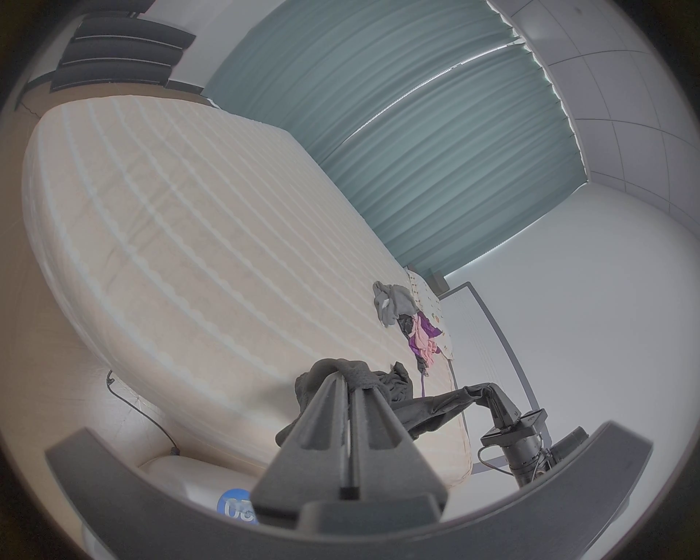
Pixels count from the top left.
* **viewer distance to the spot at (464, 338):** 1.27 m.
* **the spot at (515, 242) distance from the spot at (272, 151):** 2.20 m.
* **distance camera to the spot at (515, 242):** 1.51 m.
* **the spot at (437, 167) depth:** 1.42 m.
